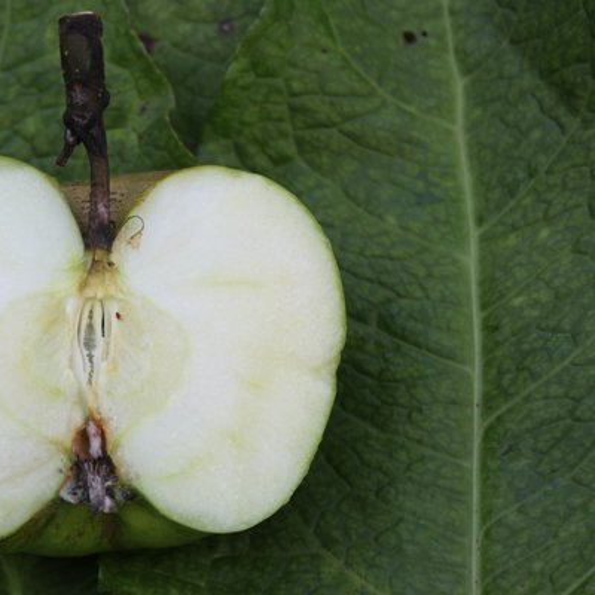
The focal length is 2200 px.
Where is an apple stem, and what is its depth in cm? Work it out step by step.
Pixel: (87, 116)
Opposite edges: (78, 12), (101, 247)
Size in the image = sqrt((101 - 78)^2 + (247 - 12)^2) = 236 px
Actual size: about 3.6 cm
Distance = focal length * actual size / size in the image = 2200 * 3.6 / 236 = 33.6 cm
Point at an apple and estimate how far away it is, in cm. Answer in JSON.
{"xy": [95, 356], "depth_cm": 34.4}
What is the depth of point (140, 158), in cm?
37.9
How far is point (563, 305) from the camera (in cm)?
36.3
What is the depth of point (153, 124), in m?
0.379
